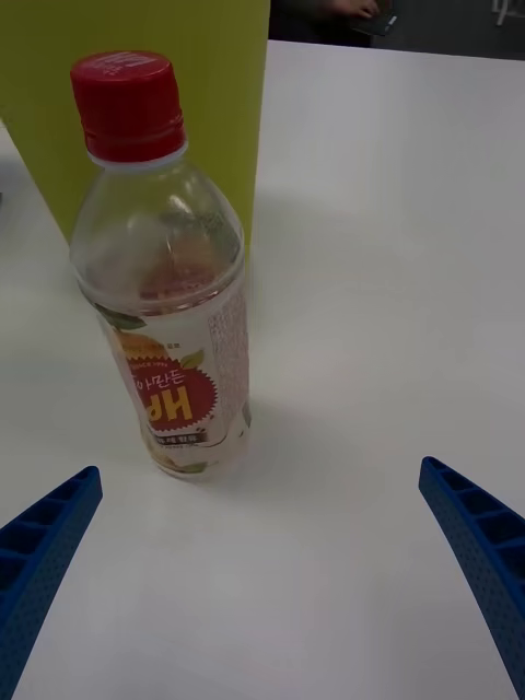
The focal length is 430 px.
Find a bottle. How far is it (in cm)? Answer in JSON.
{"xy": [170, 273], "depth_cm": 14.8}
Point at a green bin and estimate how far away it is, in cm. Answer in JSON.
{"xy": [219, 77], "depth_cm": 24.6}
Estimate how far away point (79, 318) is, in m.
0.348
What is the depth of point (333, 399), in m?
0.293
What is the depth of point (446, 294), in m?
0.355
